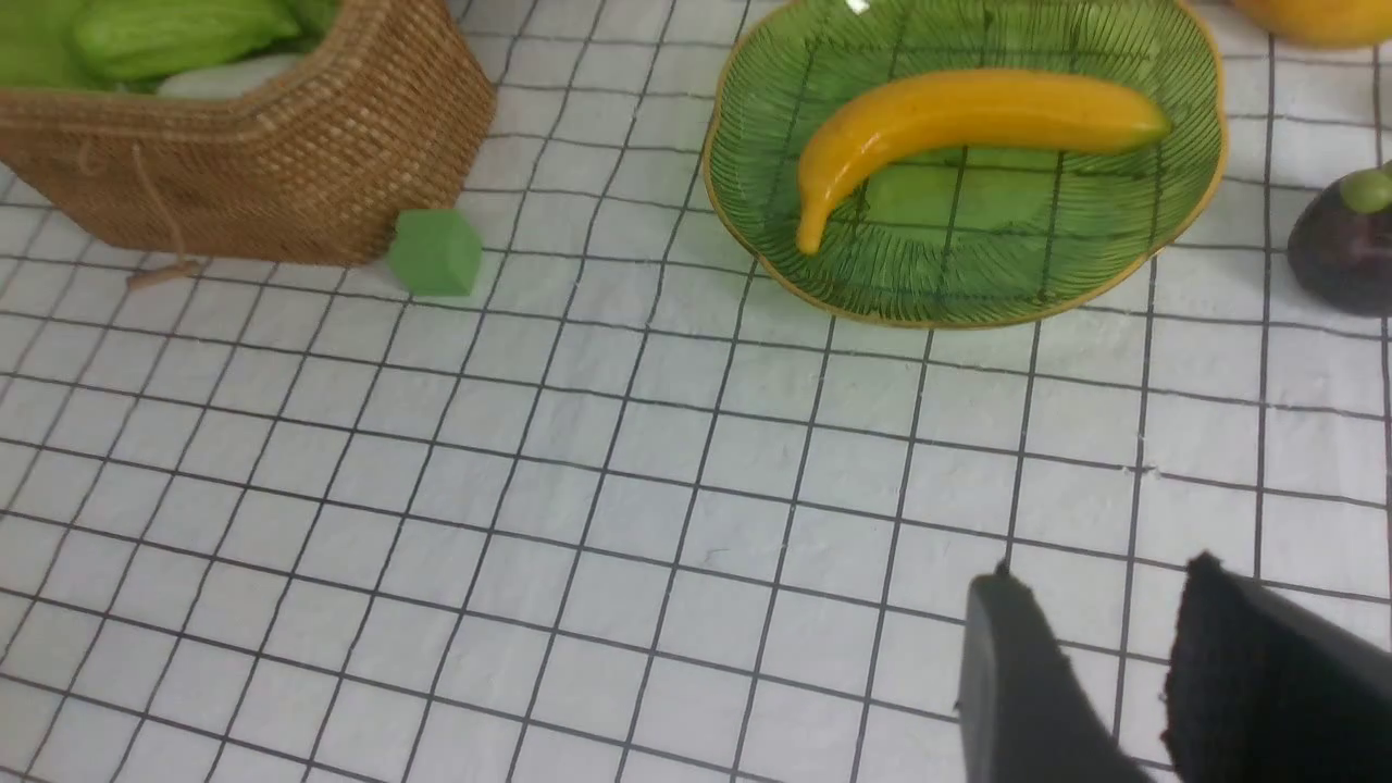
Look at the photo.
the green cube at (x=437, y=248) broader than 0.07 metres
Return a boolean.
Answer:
False
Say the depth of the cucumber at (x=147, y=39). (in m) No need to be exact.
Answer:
0.58
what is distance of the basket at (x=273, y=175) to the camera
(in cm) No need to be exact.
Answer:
49
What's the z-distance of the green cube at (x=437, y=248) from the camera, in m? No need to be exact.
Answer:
0.53
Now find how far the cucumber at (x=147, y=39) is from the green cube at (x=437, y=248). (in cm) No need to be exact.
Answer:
23
